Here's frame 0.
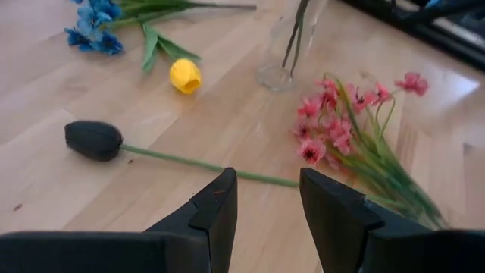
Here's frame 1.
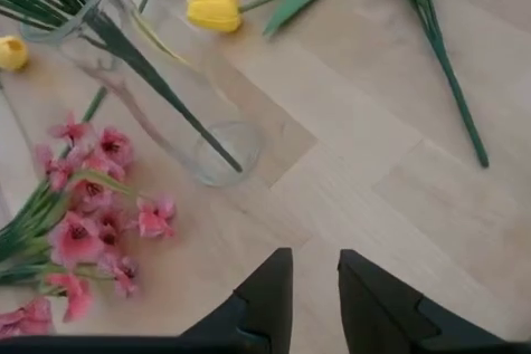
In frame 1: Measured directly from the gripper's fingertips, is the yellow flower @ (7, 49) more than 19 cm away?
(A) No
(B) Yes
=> (B) Yes
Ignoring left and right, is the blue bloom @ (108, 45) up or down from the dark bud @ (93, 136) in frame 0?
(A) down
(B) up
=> (B) up
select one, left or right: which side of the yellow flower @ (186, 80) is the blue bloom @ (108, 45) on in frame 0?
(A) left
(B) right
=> (A) left
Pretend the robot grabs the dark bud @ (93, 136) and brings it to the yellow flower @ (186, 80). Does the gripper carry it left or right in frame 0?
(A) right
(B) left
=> (A) right
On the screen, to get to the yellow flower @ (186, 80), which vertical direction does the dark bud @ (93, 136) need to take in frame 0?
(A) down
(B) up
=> (B) up
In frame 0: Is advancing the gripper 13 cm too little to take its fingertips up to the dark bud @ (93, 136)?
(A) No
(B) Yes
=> (A) No
